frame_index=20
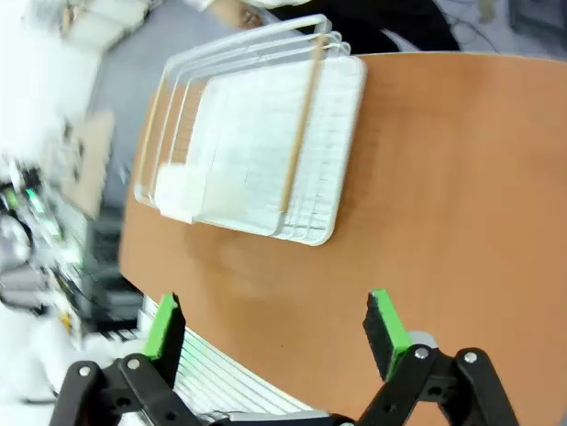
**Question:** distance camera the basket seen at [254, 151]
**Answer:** around 0.64 m

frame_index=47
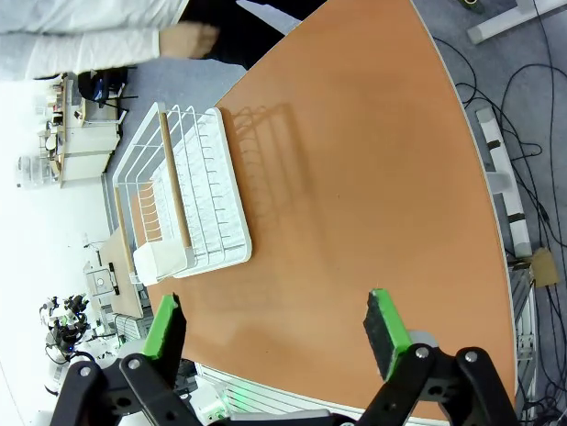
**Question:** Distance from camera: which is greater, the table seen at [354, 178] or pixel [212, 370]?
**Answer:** pixel [212, 370]

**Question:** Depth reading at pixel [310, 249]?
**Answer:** around 0.51 m

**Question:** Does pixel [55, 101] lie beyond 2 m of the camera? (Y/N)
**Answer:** Y

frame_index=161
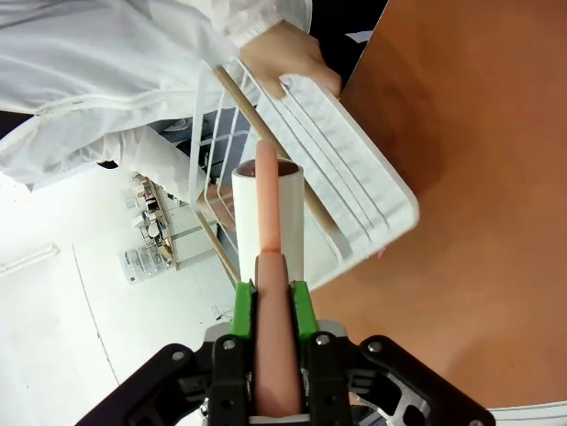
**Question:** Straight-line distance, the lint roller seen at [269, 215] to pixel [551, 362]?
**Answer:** around 0.44 m

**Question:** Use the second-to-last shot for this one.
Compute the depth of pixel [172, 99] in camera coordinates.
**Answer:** around 2.81 m

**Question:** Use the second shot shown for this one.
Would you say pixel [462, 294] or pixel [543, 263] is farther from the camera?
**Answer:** pixel [543, 263]

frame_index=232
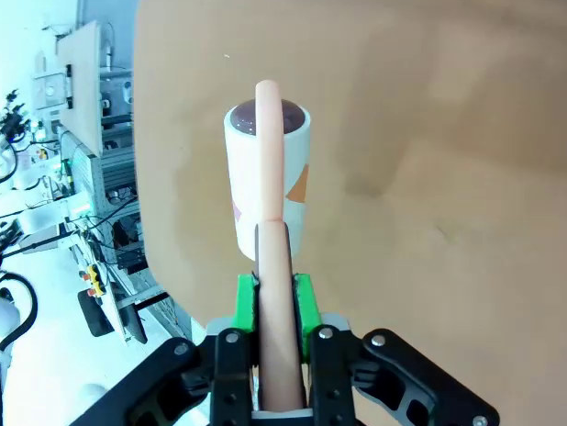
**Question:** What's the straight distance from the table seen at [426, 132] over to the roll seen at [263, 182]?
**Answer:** around 0.14 m

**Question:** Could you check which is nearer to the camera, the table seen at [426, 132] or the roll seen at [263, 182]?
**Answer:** the roll

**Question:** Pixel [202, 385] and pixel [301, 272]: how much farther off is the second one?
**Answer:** around 0.26 m

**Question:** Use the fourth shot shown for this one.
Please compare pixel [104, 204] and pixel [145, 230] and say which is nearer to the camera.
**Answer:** pixel [145, 230]

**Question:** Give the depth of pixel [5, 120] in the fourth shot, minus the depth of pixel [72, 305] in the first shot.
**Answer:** -0.59 m

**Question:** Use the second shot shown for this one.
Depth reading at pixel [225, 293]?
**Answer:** around 0.72 m

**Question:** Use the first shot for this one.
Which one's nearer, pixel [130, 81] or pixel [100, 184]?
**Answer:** pixel [100, 184]

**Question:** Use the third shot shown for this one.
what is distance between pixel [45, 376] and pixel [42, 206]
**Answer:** around 2.49 m

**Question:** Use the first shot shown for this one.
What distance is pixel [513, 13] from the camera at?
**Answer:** around 0.96 m

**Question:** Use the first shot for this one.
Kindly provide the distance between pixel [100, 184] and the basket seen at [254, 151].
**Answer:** around 1.34 m

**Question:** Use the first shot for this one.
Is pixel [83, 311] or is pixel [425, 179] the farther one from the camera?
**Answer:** pixel [83, 311]

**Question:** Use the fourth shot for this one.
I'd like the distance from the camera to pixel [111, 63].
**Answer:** around 2.55 m

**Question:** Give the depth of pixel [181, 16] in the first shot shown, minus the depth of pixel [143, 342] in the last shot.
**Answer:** 0.38 m

